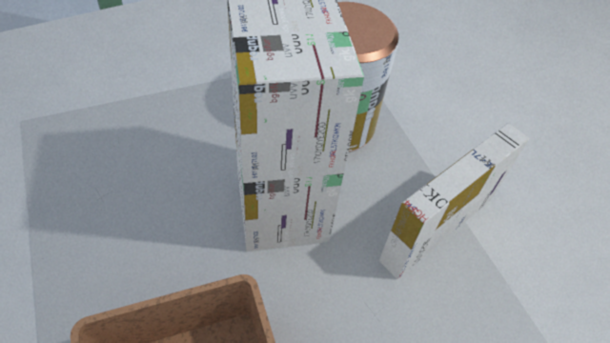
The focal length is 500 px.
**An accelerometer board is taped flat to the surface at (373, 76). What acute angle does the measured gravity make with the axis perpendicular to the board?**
90 degrees.

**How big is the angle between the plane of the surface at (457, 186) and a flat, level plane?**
0 degrees.

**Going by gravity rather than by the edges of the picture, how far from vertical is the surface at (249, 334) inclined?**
90 degrees.

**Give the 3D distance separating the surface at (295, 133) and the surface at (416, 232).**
11cm.

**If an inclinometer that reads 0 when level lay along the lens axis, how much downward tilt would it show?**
52 degrees.

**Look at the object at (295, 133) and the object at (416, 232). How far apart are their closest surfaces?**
4cm.

